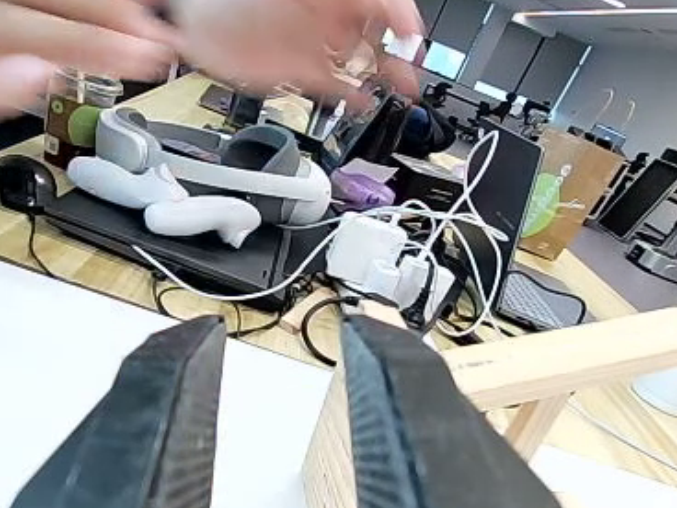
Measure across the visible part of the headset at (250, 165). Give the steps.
True size ≈ 29.8 cm
Opposite edges: (105, 112), (330, 195)
Size in the image = √((330 - 105)² + (195 - 112)²) = 240 px
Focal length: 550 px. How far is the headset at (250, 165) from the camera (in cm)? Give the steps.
Distance from the camera = focal length × true size / size in the image = 550 × 29.8 / 240 = 68.3 cm
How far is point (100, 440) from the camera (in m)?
0.064
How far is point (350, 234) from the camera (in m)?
0.660
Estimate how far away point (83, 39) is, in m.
0.235
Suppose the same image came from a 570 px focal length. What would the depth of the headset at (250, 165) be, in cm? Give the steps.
Distance from the camera = focal length × true size / size in the image = 570 × 29.8 / 240 = 70.8 cm
